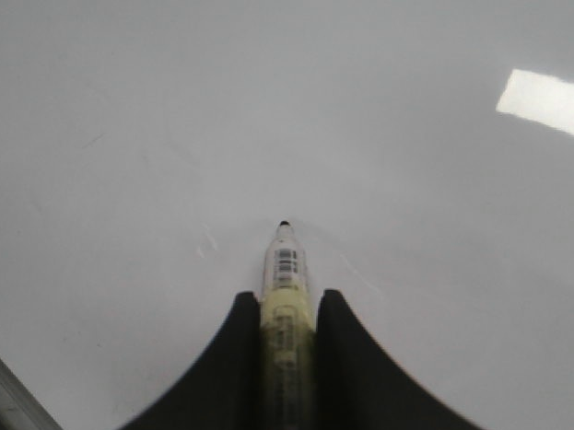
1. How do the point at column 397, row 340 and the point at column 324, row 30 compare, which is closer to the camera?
The point at column 397, row 340.
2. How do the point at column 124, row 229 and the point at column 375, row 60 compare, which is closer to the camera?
The point at column 375, row 60.
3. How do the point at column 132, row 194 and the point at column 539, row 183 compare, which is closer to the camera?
The point at column 539, row 183.
